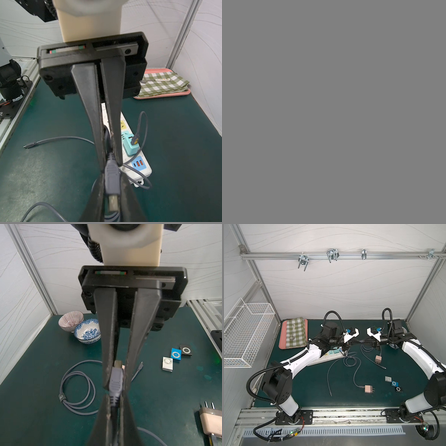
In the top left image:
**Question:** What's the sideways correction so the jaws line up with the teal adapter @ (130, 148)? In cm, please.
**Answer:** Right by 5.3 cm.

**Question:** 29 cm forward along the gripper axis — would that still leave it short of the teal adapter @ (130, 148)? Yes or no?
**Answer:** No.

